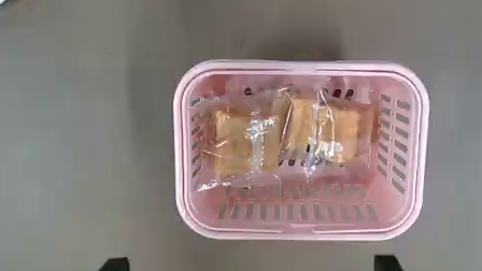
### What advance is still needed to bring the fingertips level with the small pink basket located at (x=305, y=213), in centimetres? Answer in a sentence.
Along the gripper's pointing direction, the small pink basket located at (x=305, y=213) lies ahead of the fingertips by 35.1 cm.

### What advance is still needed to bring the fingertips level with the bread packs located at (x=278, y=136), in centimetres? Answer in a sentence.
Along the gripper's pointing direction, the bread packs located at (x=278, y=136) lies ahead of the fingertips by 33.4 cm.

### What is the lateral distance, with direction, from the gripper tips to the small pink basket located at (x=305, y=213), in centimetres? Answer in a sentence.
The lateral move that lines the hand up with the small pink basket located at (x=305, y=213) is 4.0 cm to the right.

